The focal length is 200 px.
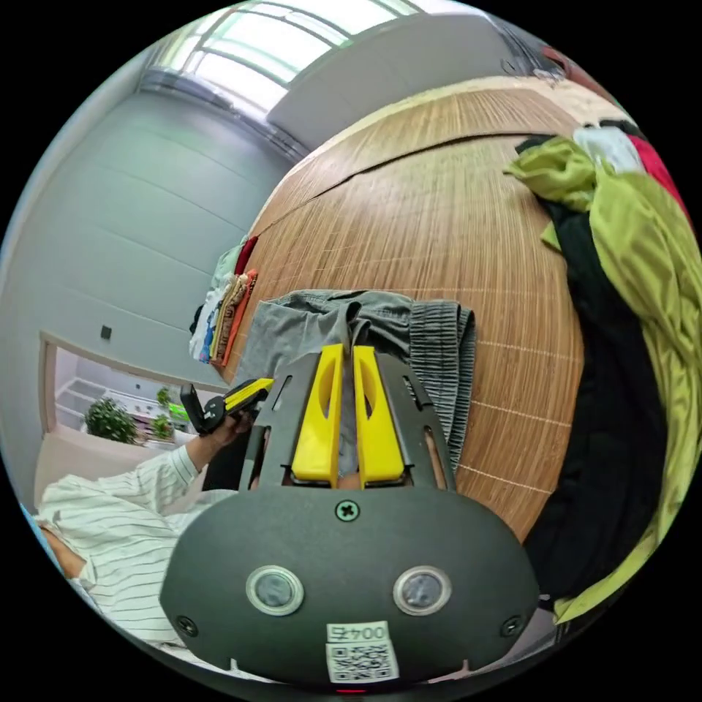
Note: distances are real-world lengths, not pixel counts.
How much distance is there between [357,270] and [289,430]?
15.02 inches

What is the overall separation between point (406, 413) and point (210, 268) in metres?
2.294

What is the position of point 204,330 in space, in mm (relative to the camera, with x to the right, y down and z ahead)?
(-652, -118, 754)

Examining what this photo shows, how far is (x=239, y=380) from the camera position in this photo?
0.559 metres

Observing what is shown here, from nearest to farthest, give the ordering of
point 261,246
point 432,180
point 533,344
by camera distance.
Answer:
point 533,344
point 432,180
point 261,246

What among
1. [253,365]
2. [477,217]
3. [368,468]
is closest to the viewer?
[368,468]

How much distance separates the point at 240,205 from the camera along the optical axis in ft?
5.374

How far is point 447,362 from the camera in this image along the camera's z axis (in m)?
0.204

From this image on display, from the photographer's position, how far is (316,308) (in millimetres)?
386

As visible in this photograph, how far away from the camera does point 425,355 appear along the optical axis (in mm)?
221

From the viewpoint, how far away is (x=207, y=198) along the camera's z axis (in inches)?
53.71

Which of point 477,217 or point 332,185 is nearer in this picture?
point 477,217

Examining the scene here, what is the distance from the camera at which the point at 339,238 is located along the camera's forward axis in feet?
1.541

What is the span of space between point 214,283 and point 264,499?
1438 millimetres

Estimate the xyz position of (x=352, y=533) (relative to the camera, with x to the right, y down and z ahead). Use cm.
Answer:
(0.0, 4.4, 4.0)

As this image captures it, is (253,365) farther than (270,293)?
No

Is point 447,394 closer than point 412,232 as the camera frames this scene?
Yes

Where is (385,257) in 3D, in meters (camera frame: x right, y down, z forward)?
(0.059, -0.186, 0.353)

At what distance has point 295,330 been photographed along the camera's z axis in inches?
16.89

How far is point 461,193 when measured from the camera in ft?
0.895

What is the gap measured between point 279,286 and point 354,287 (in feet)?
1.124

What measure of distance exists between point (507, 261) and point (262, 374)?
0.547 metres

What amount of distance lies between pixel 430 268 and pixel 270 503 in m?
0.332
